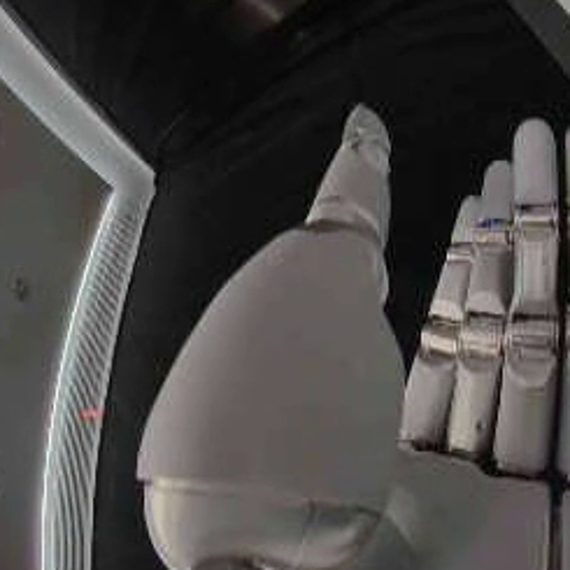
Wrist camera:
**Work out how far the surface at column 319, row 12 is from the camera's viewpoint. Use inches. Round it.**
44in

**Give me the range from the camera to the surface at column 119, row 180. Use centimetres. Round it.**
163cm

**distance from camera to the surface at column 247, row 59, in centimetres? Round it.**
129cm

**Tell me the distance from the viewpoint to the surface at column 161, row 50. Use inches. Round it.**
49in

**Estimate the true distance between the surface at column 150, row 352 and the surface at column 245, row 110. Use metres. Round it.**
0.94m

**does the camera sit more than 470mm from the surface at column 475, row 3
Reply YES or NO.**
YES

